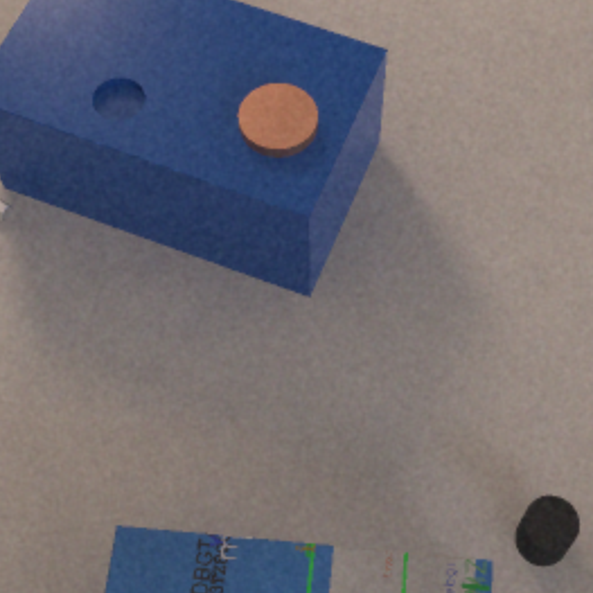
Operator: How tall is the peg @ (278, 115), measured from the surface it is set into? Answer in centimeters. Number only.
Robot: 0.7
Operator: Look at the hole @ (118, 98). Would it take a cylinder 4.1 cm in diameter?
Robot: No
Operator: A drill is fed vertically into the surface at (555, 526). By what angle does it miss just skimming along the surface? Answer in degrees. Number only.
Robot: 90
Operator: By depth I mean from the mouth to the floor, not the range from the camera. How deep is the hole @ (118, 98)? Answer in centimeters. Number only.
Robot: 0.5
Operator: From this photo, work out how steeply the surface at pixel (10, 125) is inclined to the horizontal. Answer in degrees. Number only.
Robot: 89
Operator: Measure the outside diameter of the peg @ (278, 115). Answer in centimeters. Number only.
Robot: 3.5
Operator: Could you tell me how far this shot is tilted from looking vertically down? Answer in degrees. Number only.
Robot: 26
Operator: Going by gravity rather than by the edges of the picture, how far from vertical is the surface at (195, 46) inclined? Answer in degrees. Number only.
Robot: 90
